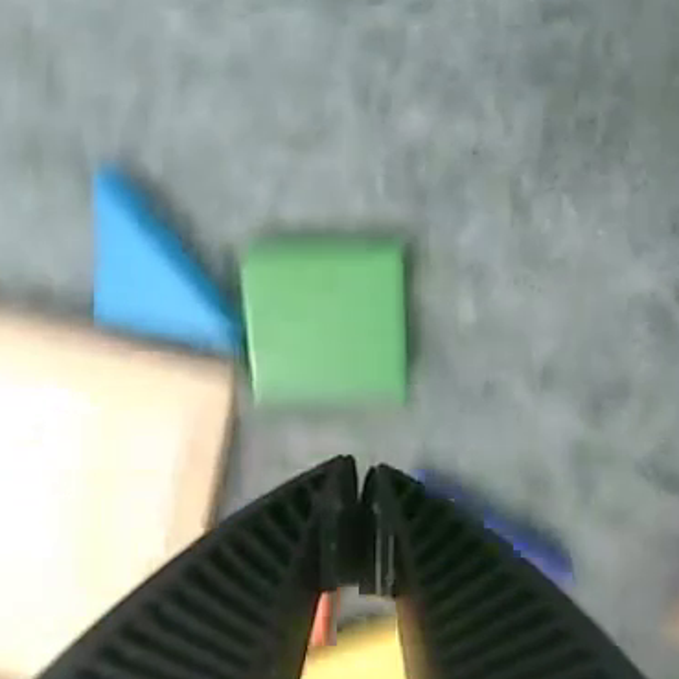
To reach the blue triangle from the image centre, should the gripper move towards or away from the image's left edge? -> towards
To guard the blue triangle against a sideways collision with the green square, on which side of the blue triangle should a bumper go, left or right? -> right
